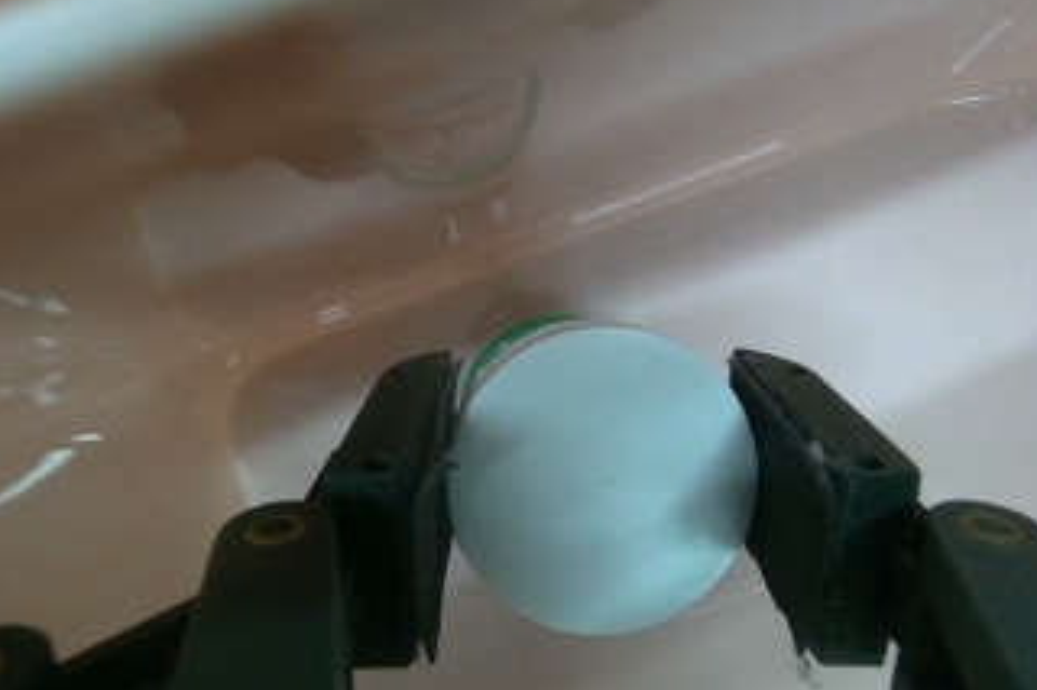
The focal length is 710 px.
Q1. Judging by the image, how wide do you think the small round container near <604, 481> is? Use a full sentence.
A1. Edge to edge, the small round container near <604, 481> spans 1.5 inches.

